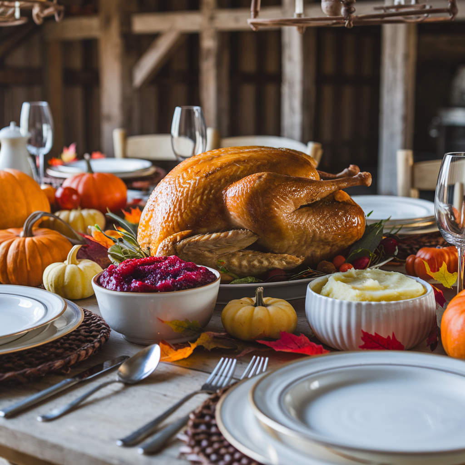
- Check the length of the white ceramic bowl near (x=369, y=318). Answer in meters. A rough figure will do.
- 0.15 meters.
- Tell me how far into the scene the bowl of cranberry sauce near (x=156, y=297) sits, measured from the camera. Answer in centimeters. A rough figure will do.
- 103 centimeters.
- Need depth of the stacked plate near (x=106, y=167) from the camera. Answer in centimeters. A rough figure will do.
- 235 centimeters.
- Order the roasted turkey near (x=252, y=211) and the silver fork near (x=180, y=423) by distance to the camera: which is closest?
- The silver fork.
